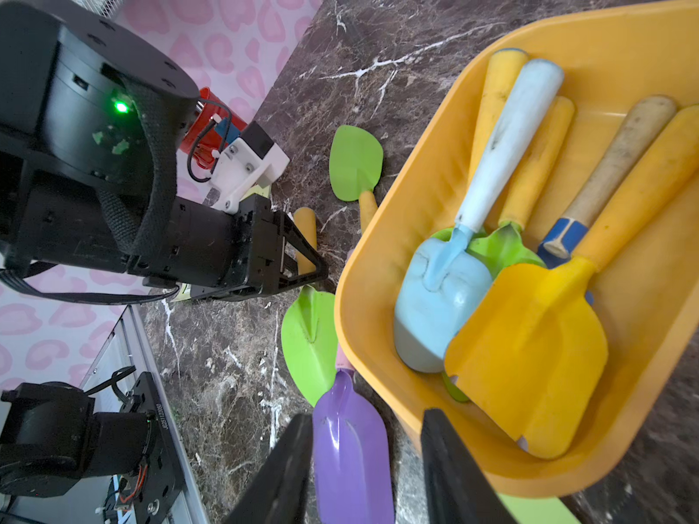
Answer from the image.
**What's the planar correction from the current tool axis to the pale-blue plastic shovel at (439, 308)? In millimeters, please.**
Go 51 millimeters right and 26 millimeters down.

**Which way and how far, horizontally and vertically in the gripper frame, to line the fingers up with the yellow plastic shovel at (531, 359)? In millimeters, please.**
Move the gripper 89 millimeters right and 24 millimeters down.

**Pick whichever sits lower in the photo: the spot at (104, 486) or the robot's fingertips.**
In the photo, the spot at (104, 486) appears lower than the robot's fingertips.

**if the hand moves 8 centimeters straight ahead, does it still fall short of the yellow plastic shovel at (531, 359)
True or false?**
False.

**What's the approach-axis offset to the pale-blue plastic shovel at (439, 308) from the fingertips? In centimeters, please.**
10.1 centimeters or so.

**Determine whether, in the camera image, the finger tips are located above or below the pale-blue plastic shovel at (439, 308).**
In the camera image, the finger tips are below the pale-blue plastic shovel at (439, 308).

